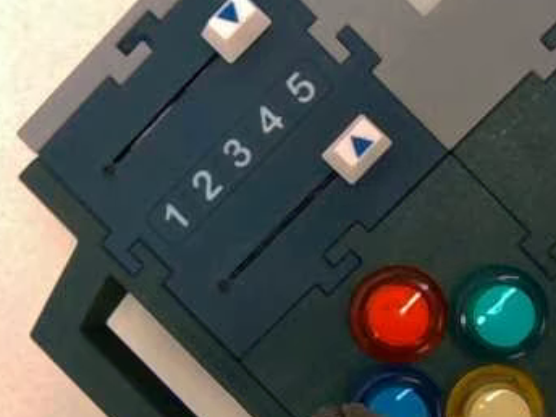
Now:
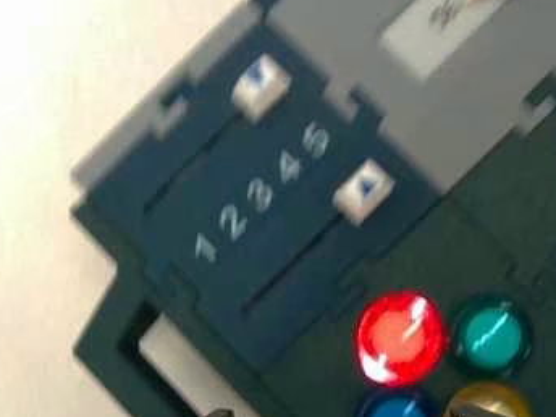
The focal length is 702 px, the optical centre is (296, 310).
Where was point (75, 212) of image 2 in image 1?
[24, 178]
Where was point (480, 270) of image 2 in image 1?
[489, 239]
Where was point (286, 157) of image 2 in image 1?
[266, 113]
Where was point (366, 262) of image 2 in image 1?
[359, 231]
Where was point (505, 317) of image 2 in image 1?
[516, 292]
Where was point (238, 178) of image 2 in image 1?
[211, 137]
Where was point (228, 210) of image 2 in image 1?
[201, 175]
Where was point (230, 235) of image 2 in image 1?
[204, 202]
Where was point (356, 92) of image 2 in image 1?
[345, 34]
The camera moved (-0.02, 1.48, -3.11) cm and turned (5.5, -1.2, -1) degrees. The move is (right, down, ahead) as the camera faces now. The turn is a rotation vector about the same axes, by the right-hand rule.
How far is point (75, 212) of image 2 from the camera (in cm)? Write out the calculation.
Match in image 1: (24, 178)
Lens distortion: small
With the camera's turn undone = (24, 178) rotated by (-5.5, 1.2, 1) degrees = (46, 243)
Shift in y = 243 - 212 = 31 px
Pixels from centre = 243 - 310 = -67 px
Depth = (focal length · move down - pixels from centre · move ahead) / shift = (702 · 1.48 - (-67) · (-3.11)) / 31 = (1038.96 - 208.37) / 31 = 830.59 / 31 = 26.8 cm
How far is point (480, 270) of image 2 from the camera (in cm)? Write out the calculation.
Match in image 1: (489, 239)
Lens distortion: small
With the camera's turn undone = (489, 239) rotated by (-5.5, 1.2, 1) degrees = (505, 310)
Shift in y = 310 - 270 = 40 px
Pixels from centre = 310 - 310 = 0 px
Depth = (focal length · move down - pixels from centre · move ahead) / shift = (702 · 1.48 - 0 · (-3.11)) / 40 = (1038.96 - 0) / 40 = 1038.96 / 40 = 26.0 cm
